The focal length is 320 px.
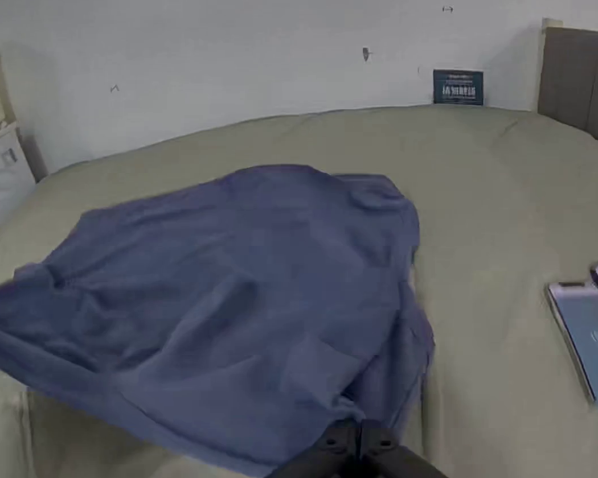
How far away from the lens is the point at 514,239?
32.7 cm

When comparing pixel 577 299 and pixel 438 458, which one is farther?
pixel 577 299

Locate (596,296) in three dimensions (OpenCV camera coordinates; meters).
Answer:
(0.302, 0.050, 0.231)

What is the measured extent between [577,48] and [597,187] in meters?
0.524

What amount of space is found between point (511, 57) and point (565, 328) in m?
1.057

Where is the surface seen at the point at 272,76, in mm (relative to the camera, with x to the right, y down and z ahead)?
(-109, -559, 1044)

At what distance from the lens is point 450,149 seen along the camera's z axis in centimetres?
57.6

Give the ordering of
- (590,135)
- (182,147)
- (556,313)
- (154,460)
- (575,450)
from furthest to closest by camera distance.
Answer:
1. (182,147)
2. (590,135)
3. (556,313)
4. (154,460)
5. (575,450)

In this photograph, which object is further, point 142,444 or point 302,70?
point 302,70

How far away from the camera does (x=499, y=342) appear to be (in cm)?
23.0

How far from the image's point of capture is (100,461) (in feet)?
0.675

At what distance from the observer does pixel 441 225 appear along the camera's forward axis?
0.375 meters

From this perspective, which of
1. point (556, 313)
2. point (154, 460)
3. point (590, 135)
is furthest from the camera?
point (590, 135)

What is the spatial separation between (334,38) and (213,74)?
1.408 feet

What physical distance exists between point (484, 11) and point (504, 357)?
3.630 feet

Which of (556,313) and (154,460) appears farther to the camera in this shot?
(556,313)

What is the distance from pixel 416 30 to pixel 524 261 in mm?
924

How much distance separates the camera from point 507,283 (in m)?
0.279

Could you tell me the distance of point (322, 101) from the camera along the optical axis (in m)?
1.069

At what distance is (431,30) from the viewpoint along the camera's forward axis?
0.865 meters

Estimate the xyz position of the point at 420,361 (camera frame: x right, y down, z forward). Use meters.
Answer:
(0.090, 0.092, 0.219)

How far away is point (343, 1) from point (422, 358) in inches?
42.33

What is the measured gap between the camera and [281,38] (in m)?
0.968
